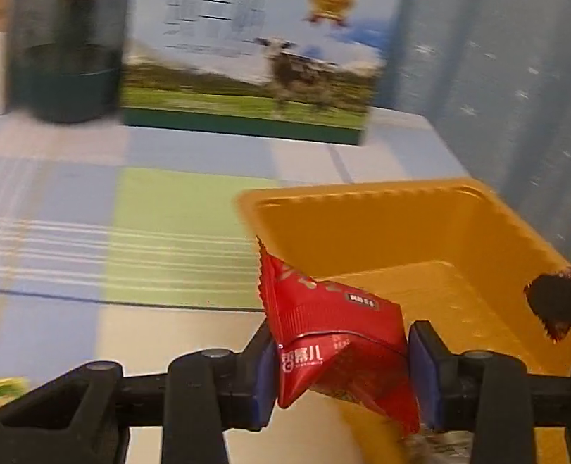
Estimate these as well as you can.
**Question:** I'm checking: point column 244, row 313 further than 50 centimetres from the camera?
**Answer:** no

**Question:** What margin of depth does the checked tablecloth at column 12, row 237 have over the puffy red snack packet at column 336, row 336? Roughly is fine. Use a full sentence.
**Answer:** Behind the puffy red snack packet at column 336, row 336, at a greater camera distance, sits the checked tablecloth at column 12, row 237, by 23 centimetres.

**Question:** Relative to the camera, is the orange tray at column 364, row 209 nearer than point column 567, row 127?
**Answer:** yes

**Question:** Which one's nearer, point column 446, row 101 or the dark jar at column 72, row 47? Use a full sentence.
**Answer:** In the depth comparison of point column 446, row 101 and the dark jar at column 72, row 47, the closer one is the dark jar at column 72, row 47.

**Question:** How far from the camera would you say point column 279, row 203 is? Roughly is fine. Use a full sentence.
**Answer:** As far as I can tell, point column 279, row 203 is 36 centimetres from the camera.

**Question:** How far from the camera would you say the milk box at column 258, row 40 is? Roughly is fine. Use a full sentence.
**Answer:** The distance from the camera to the milk box at column 258, row 40 is 52 centimetres.

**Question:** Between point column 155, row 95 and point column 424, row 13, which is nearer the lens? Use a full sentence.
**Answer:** Of point column 155, row 95 and point column 424, row 13, the one nearer the lens is point column 155, row 95.

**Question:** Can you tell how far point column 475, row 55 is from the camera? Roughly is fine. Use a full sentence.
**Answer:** Point column 475, row 55 is at a depth of 78 centimetres.

